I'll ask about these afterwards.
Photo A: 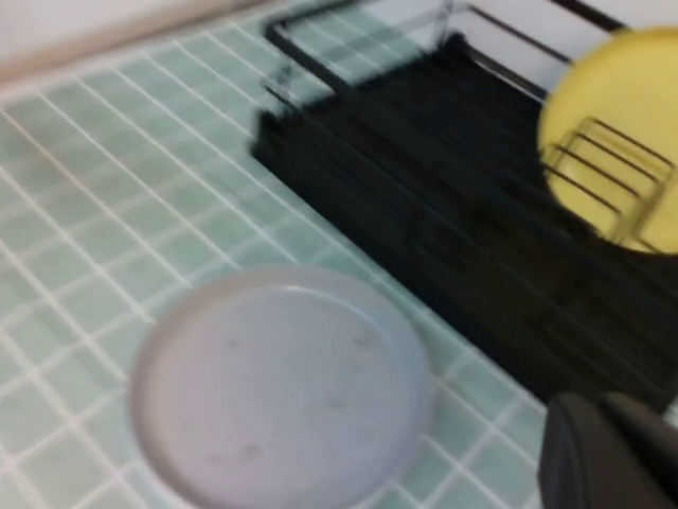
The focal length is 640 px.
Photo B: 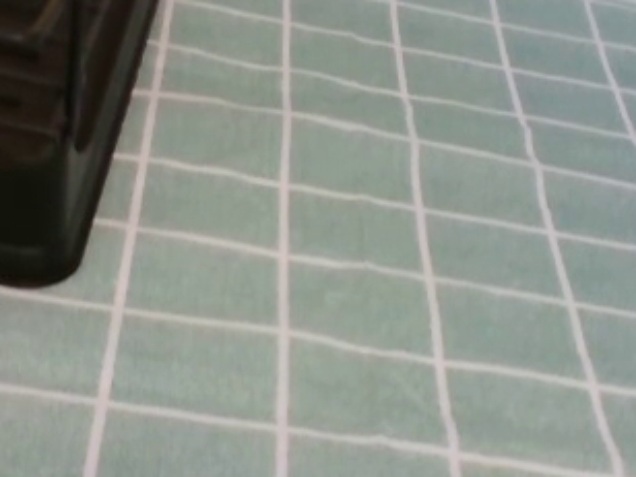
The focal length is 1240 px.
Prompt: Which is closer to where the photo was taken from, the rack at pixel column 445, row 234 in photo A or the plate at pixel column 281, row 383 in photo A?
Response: plate

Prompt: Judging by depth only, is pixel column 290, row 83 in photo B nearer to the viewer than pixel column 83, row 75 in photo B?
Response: no

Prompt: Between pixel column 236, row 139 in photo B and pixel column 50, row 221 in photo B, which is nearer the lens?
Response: pixel column 50, row 221 in photo B

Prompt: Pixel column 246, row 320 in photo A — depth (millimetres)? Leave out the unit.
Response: 463

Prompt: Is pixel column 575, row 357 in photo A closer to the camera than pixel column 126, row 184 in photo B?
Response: no

